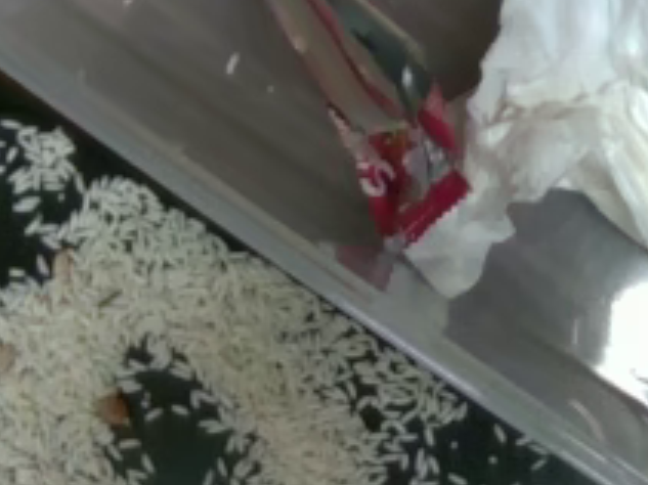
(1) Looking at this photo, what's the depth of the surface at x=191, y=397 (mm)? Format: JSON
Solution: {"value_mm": 323}
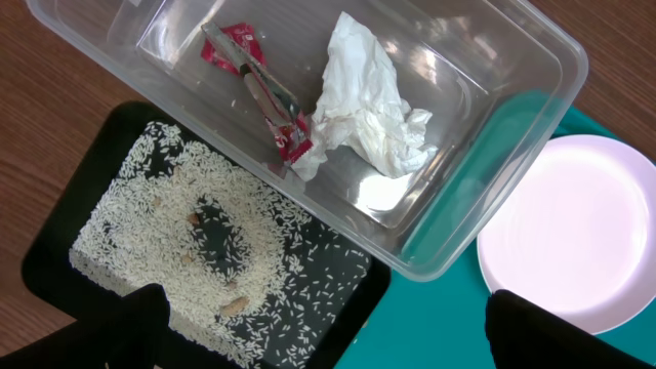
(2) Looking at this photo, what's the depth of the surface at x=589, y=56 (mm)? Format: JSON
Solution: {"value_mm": 313}
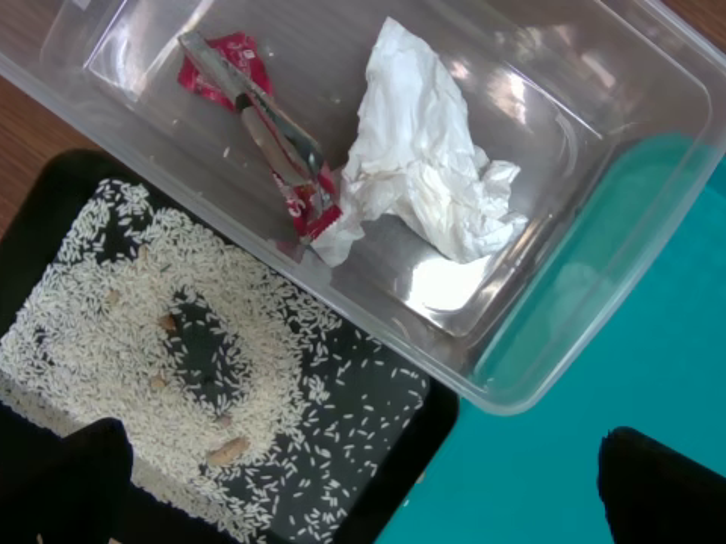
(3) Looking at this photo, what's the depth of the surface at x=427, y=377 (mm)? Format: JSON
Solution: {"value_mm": 318}
